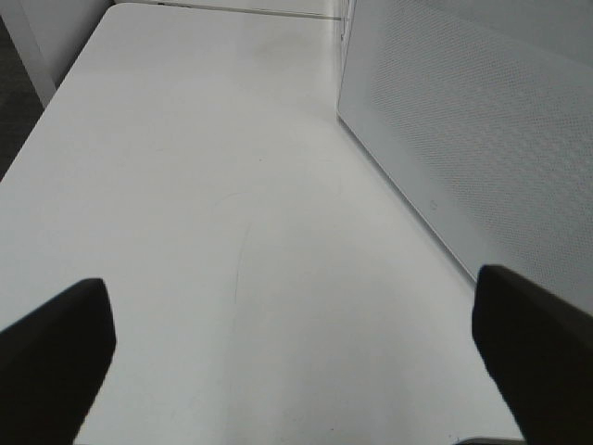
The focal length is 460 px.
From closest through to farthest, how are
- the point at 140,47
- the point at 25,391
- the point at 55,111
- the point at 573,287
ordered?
the point at 25,391, the point at 573,287, the point at 55,111, the point at 140,47

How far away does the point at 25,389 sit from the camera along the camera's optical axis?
3.34 inches

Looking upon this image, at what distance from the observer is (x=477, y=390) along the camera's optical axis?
0.36 meters

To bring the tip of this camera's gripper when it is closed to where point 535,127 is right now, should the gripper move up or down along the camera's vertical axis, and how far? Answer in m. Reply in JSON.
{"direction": "up", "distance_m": 0.081}

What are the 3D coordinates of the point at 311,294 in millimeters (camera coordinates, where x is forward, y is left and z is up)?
(405, -15, -82)

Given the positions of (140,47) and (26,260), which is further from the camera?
(140,47)

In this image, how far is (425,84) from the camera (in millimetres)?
395

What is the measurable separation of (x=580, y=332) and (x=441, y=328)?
325mm

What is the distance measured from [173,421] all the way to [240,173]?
0.25 metres

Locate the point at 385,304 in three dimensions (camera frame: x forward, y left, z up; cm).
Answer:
(40.2, -8.0, -9.0)

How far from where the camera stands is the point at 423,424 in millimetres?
342

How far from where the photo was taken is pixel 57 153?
499 mm

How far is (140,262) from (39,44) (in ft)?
1.10

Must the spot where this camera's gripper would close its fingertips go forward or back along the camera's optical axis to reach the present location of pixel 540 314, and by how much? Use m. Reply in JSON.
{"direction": "back", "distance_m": 0.027}

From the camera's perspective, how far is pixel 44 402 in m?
0.09

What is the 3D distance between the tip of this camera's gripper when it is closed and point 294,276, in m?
0.30

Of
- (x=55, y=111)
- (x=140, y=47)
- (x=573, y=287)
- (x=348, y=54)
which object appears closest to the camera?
(x=573, y=287)

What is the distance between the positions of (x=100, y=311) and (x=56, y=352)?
1.9 centimetres

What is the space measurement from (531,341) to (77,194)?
17.95 inches

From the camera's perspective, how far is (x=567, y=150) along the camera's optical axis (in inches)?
11.44

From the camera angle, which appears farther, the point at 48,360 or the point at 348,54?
the point at 348,54

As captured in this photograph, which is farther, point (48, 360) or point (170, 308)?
point (170, 308)

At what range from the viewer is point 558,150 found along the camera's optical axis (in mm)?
297

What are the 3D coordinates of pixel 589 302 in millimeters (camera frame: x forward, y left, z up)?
(309, -198, -67)

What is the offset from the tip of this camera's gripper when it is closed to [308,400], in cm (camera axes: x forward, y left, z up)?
(22.7, -1.0, -11.8)

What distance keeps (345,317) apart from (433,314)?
7.7 cm

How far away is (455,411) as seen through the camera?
1.145 ft
